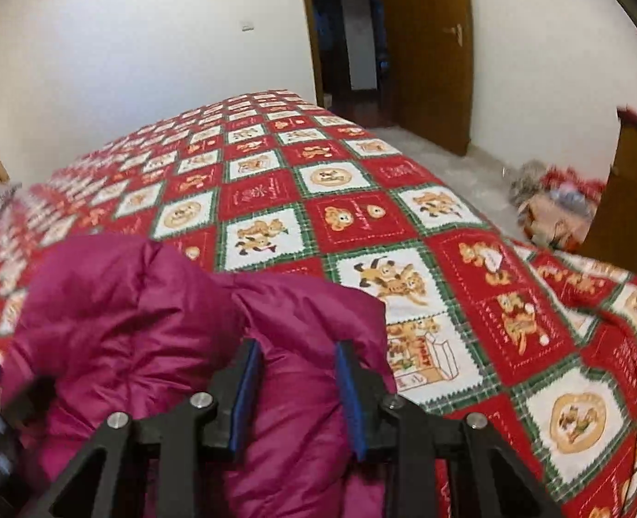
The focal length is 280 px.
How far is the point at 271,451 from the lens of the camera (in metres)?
0.077

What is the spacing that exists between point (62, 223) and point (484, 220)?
723 millimetres

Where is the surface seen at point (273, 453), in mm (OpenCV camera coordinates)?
(-14, 64, 77)

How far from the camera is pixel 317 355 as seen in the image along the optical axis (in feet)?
0.383

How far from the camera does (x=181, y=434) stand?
5.6 centimetres

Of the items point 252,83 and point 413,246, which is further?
point 252,83

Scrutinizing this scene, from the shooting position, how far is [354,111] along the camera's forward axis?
309.4 cm

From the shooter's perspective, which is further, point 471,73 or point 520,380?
point 471,73

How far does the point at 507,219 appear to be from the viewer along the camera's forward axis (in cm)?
131.5

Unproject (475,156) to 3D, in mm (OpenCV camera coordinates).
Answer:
(1237, -813, 1880)

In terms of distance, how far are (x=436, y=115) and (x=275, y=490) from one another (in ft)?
8.386

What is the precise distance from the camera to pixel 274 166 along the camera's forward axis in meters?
0.415

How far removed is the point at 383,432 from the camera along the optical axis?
6.6 centimetres

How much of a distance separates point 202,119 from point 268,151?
1.721 ft

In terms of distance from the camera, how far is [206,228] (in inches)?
12.27

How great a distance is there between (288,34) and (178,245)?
2216mm

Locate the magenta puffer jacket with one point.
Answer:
(173, 340)

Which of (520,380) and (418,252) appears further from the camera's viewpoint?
(418,252)
